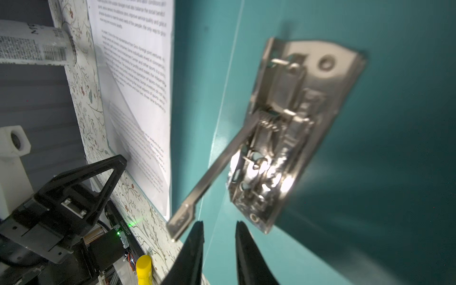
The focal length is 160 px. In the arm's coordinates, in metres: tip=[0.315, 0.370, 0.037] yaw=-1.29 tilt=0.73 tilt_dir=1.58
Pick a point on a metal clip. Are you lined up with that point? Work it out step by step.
Metal clip: at (284, 138)
Going straight down, the gripper lands at: (237, 211)
Gap right in the image ≈ 0.027 m
Gap up in the image ≈ 0.054 m
Image right, in the arm's axes = (cos(yaw), sin(yaw)) = (cos(-1.29), sin(-1.29)) = (0.277, -0.961)
Image up, in the arm's axes = (-sin(yaw), cos(yaw)) = (0.961, 0.277)
Move = gap right × image right + gap up × image up = 0.027 × (0.277, -0.961) + 0.054 × (0.961, 0.277) = (0.059, -0.011) m
Target = tip + move = (0.315, 0.370) + (0.059, -0.011) = (0.374, 0.359) m
Distance to move = √(0.059² + (-0.011)²) = 0.060 m
Lined up (within 0.02 m)? 0.060 ≥ 0.02, so no
